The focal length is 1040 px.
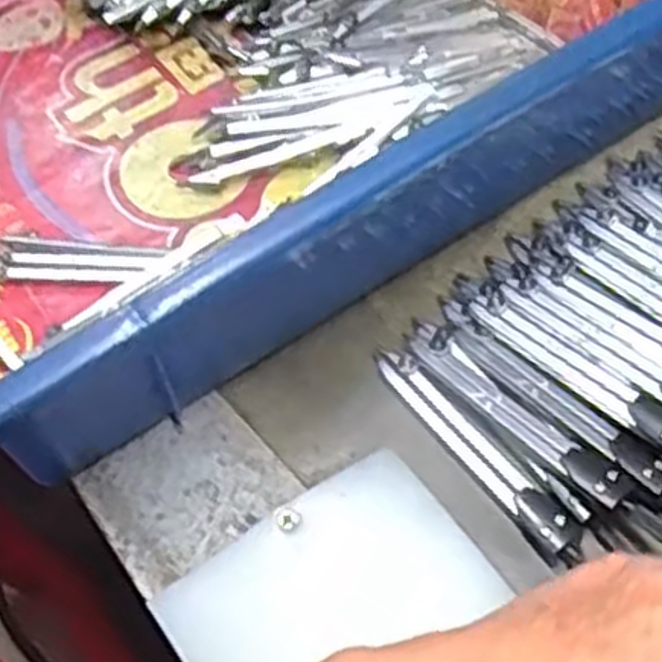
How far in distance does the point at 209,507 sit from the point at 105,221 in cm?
13.3

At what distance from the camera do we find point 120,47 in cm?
48.1

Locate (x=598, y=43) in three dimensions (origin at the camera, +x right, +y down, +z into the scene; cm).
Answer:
(9.3, -10.0, 35.2)

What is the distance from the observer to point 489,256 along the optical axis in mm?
401

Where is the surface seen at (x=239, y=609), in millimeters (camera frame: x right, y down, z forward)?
(-28, 87, 331)

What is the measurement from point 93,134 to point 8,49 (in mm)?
76

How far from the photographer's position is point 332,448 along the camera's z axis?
1.195 feet

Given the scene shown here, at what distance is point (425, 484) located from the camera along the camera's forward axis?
0.345 m

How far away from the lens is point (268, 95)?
0.434m

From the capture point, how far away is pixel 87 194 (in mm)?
432

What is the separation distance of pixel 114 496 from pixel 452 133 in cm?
16.8

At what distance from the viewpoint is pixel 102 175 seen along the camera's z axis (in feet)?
1.434

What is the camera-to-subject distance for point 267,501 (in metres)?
0.358

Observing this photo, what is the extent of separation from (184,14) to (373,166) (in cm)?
17.6

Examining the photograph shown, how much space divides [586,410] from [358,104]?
0.532 feet

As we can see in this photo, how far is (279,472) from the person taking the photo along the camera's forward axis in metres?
0.364

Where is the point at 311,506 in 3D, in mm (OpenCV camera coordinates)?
(-6, 57, 346)
